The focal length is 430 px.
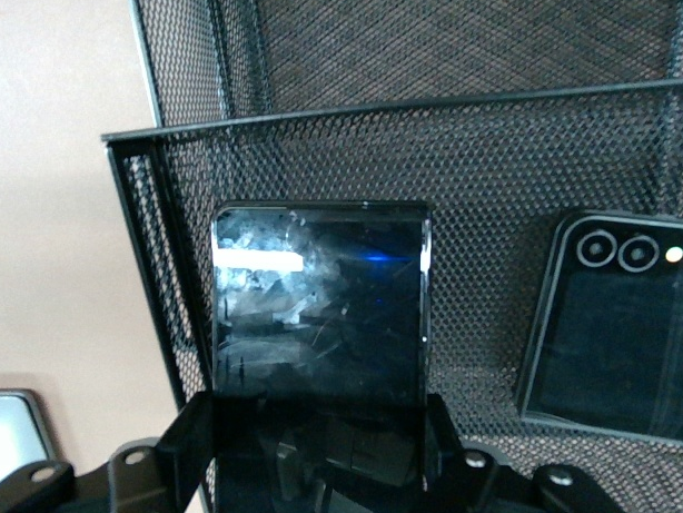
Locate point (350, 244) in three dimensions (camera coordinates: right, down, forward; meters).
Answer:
(0.003, -0.004, 0.129)

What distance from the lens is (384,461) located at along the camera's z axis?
133mm

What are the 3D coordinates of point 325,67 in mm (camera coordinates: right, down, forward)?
(-10, -118, 268)

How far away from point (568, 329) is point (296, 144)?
201 mm

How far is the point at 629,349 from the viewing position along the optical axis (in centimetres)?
14.8

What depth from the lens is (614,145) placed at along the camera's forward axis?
255 millimetres

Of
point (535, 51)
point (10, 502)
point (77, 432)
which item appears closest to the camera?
point (10, 502)

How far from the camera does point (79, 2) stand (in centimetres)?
27.7

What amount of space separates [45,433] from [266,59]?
1.269 feet

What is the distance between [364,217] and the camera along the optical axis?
0.419 ft

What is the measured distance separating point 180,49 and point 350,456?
168 millimetres

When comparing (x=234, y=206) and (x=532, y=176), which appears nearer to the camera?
(x=234, y=206)

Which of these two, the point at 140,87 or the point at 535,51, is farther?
the point at 140,87

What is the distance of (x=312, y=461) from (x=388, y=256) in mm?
69

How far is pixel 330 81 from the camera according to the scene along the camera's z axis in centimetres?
27.0

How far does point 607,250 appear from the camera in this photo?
13.9 cm

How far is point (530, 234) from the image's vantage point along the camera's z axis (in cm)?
16.0
